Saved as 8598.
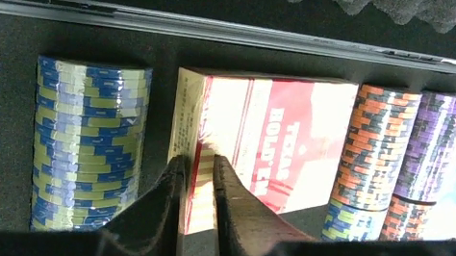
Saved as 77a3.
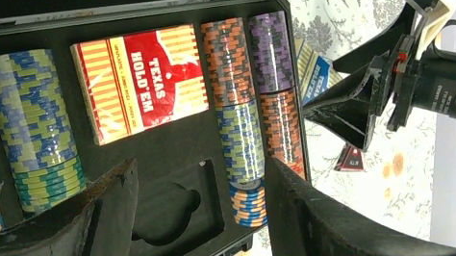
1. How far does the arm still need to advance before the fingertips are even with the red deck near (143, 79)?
Roughly 4.2 inches
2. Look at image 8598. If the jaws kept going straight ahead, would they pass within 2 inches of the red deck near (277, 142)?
Yes
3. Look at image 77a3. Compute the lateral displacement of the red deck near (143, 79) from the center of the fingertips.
1.6 inches left
